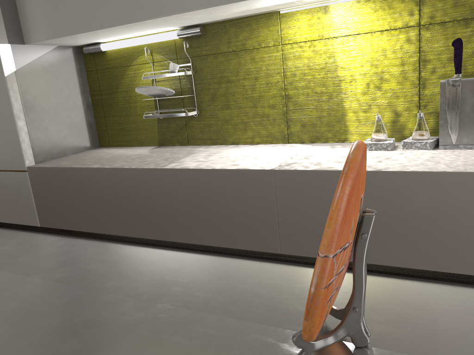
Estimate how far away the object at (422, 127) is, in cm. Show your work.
Endpoints: (420, 111), (413, 140)
True size ≈ 10.5 cm
Size in the image = √((420 − 413)² + (140 − 111)²) = 30 px
Focal length ≈ 410 px
Depth = focal length × true size / size in the image = 410 × 10.5 / 30 = 143.5 cm
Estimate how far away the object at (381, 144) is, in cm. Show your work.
Endpoints: (364, 142), (395, 142)
True size ≈ 11.4 cm
Size in the image = 395 − 364 = 31 px
Depth = focal length × true size / size in the image = 410 × 11.4 / 31 = 150.8 cm
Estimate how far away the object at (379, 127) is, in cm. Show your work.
Endpoints: (378, 114), (377, 142)
True size ≈ 10.0 cm
Size in the image = √((378 − 377)² + (142 − 114)²) = 28 px
Depth = focal length × true size / size in the image = 410 × 10.0 / 28 = 146.4 cm
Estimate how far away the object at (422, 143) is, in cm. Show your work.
Endpoints: (401, 143), (438, 143)
True size ≈ 13.0 cm
Size in the image = 438 − 401 = 37 px
Depth = focal length × true size / size in the image = 410 × 13.0 / 37 = 144.1 cm
